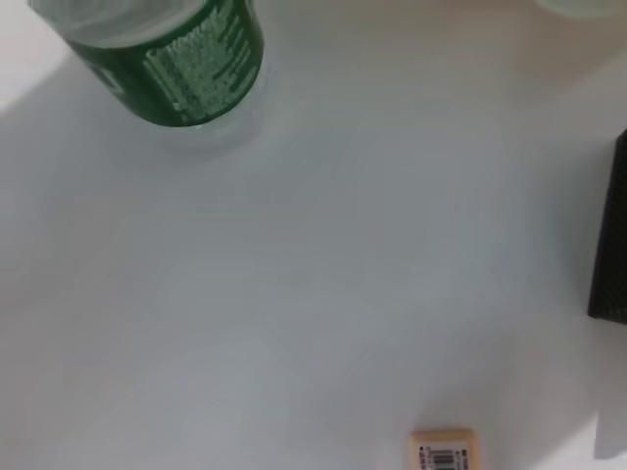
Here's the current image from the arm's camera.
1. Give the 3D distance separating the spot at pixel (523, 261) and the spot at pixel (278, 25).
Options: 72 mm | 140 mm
140 mm
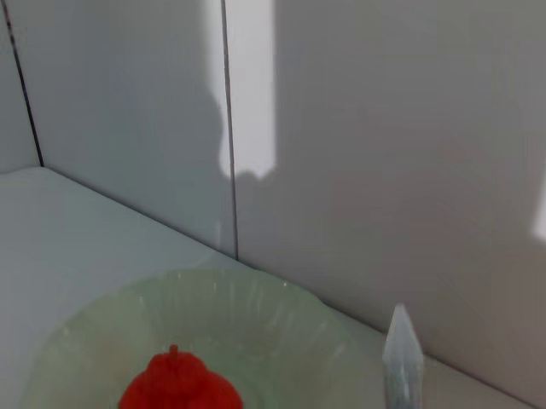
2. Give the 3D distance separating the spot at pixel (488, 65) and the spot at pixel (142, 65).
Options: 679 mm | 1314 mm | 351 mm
351 mm
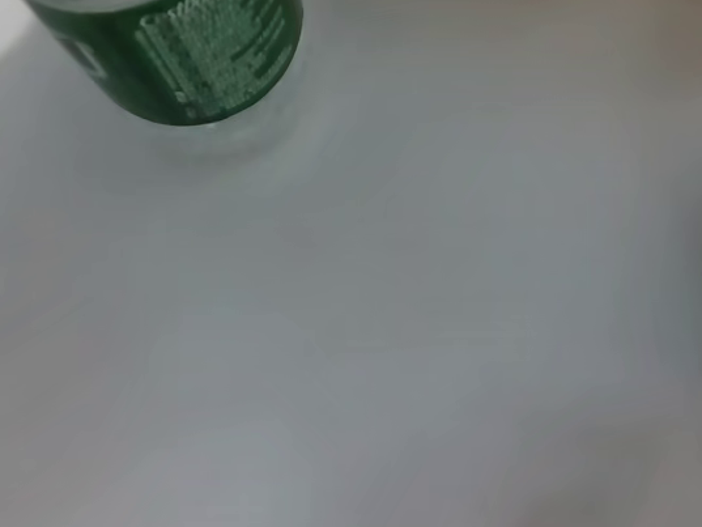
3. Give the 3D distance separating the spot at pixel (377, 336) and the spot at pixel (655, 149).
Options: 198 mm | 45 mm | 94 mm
94 mm
